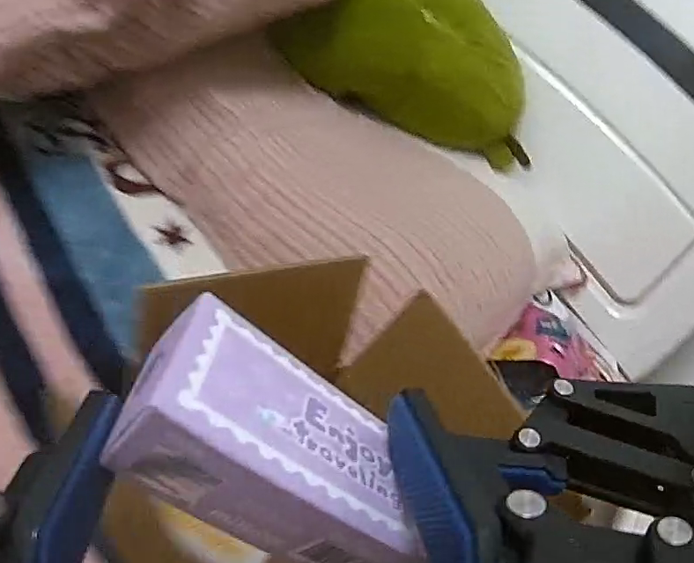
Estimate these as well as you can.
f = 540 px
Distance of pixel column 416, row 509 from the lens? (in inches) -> 3.7 in.
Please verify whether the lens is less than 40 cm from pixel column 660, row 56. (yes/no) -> No.
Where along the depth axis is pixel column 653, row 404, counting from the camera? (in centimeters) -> 15.9 cm.
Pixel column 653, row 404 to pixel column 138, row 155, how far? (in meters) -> 0.478 m.
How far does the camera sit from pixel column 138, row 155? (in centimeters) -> 48.7 cm.
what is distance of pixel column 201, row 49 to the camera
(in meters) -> 0.538 m.
